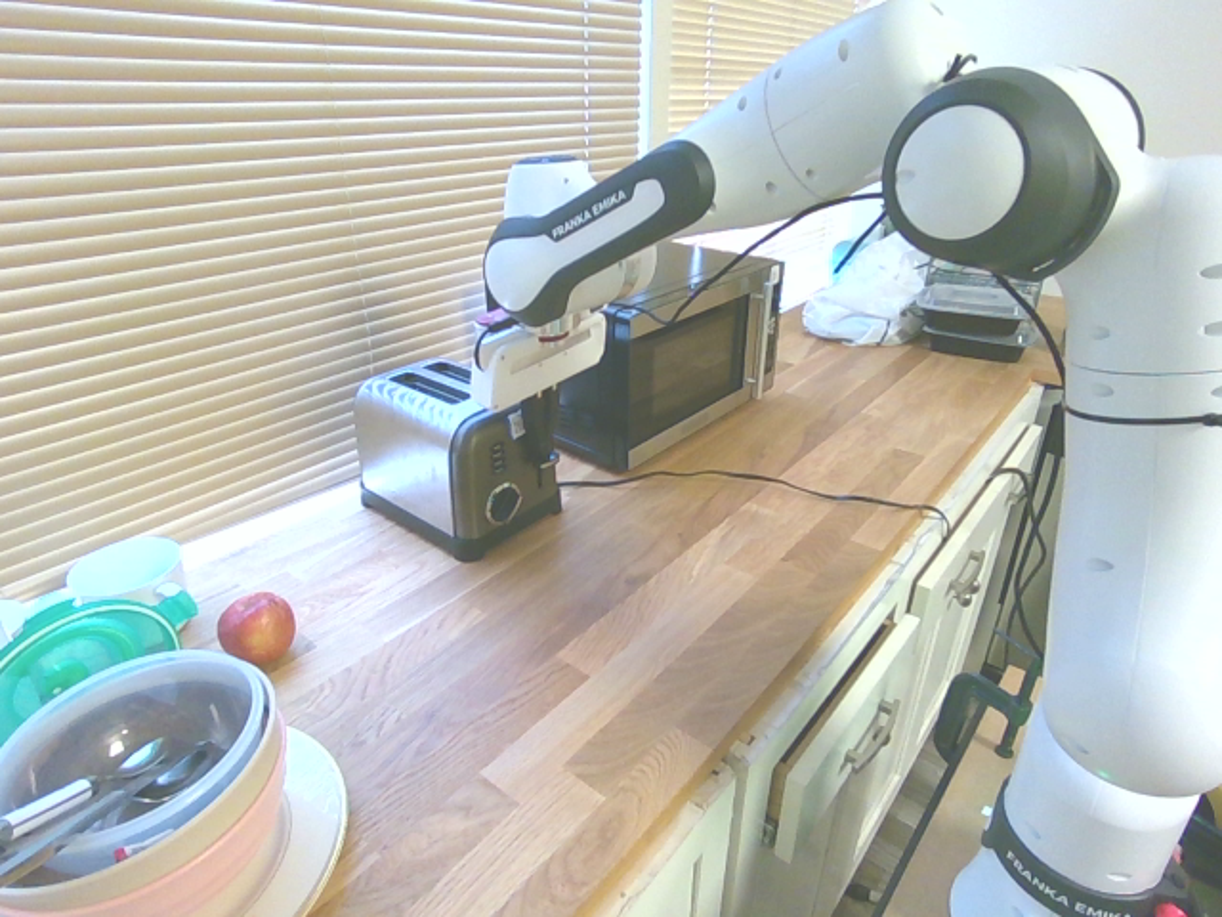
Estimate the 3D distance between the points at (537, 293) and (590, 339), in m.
0.258
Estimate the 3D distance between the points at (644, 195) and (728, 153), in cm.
6.9
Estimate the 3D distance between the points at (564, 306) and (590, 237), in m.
0.086
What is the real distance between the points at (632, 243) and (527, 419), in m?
0.361
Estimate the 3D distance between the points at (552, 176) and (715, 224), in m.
0.232
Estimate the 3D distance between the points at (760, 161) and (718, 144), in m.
0.034
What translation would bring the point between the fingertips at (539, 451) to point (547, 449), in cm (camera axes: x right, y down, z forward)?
1.0, -0.2, -0.8
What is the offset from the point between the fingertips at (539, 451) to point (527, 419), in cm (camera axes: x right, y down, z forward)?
-1.0, -3.9, -3.7
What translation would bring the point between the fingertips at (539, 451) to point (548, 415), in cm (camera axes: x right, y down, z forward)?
1.4, -4.3, -3.2
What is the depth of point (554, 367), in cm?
89.2
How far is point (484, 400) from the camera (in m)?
0.830
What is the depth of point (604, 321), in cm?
92.5
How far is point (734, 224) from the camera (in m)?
0.596
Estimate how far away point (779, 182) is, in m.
0.555
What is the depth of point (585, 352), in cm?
92.9
